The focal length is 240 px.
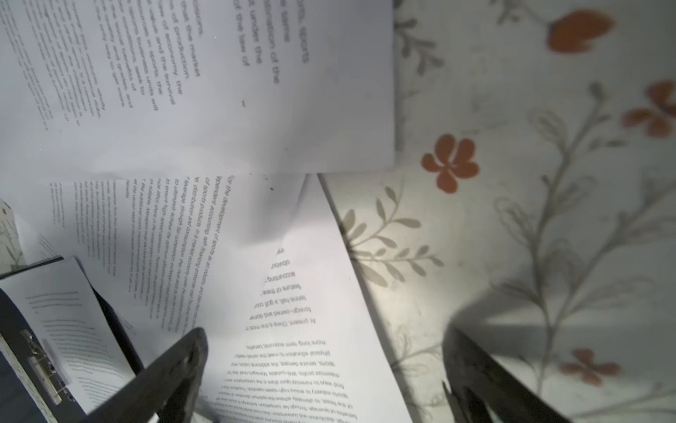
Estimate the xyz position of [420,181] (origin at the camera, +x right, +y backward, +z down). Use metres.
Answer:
(0.033, -0.083, -0.008)

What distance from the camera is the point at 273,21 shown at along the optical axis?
8.6 centimetres

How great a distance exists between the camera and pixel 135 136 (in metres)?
0.132

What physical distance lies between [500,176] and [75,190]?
10.37 inches

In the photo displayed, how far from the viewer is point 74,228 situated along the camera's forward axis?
0.647ft

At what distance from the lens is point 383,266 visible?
0.098m

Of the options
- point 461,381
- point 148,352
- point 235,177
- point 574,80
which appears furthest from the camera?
point 148,352

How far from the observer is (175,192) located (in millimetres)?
134

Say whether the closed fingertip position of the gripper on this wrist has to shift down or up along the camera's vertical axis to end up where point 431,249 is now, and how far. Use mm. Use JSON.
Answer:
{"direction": "up", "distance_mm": 35}

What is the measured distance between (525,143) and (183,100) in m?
0.135

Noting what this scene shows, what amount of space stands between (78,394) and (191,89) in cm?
47.4

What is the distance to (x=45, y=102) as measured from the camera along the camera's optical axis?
0.158m

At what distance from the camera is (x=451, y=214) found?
8.2 centimetres

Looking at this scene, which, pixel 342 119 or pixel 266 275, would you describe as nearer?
pixel 342 119

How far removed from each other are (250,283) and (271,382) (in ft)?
0.229

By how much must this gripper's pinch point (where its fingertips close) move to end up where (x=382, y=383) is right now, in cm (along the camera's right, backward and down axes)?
(2.9, -2.2, 3.1)

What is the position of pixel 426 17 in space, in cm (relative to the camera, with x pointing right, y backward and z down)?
(2.9, -6.9, -5.1)

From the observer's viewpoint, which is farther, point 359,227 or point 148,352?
point 148,352

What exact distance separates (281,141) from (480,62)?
71mm

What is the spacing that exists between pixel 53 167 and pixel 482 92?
0.907 feet

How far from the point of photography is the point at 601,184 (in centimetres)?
6.5

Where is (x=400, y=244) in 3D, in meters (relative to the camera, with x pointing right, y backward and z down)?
(0.029, -0.092, 0.014)

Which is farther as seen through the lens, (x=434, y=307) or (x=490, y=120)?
(x=434, y=307)

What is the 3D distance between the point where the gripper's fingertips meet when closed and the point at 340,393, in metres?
0.060

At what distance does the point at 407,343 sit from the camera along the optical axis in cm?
10.4

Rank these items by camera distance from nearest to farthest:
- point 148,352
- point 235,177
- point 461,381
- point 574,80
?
point 574,80
point 461,381
point 235,177
point 148,352

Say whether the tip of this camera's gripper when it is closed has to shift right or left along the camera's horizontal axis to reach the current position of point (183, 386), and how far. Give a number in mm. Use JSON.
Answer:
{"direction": "left", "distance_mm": 47}
